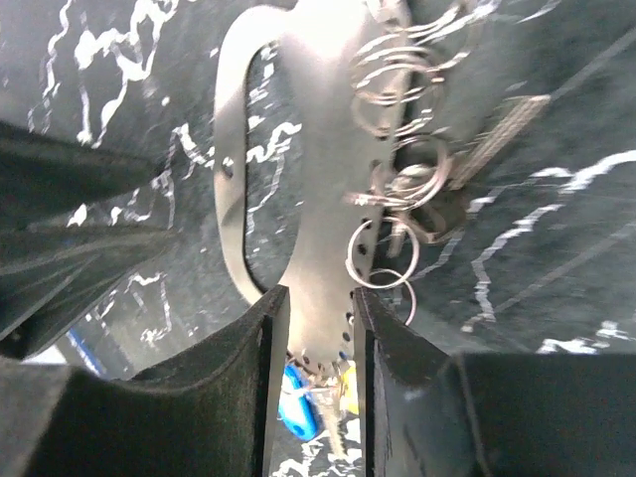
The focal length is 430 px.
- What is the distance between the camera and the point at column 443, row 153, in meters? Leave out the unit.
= 0.123
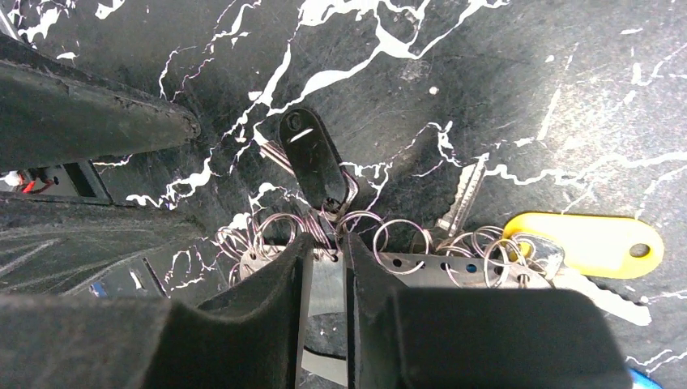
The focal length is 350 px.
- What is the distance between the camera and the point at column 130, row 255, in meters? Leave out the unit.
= 0.108
